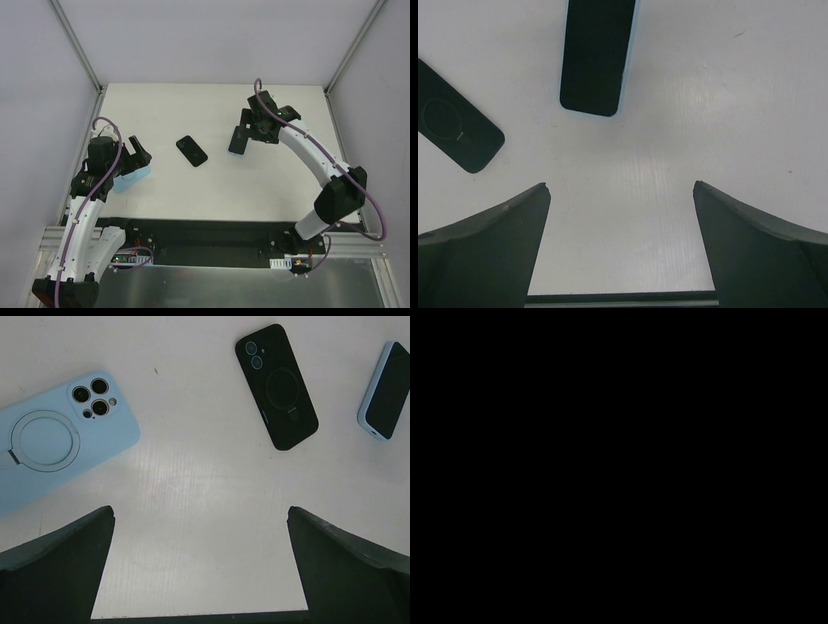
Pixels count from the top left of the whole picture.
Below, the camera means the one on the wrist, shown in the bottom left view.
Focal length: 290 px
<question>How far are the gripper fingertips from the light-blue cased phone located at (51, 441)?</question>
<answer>18.6 cm</answer>
